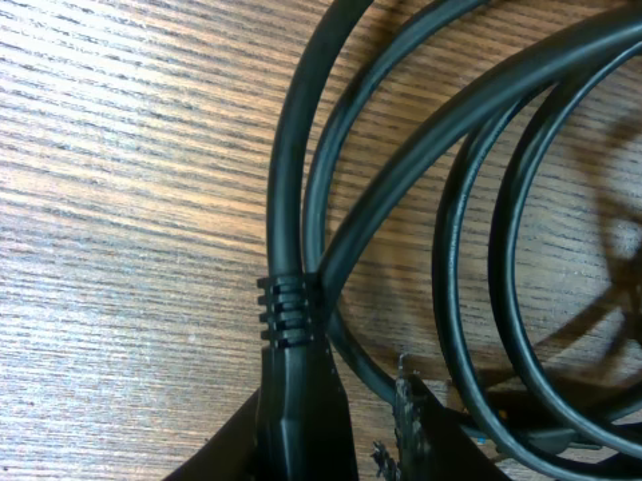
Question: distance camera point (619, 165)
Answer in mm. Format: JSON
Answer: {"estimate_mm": 106}

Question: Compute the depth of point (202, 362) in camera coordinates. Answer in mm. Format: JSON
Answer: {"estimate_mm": 114}

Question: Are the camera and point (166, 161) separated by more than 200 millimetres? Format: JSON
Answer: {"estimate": false}

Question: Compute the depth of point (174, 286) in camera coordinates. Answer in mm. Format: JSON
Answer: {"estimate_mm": 108}

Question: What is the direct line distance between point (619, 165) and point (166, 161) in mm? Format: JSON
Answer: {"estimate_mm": 112}

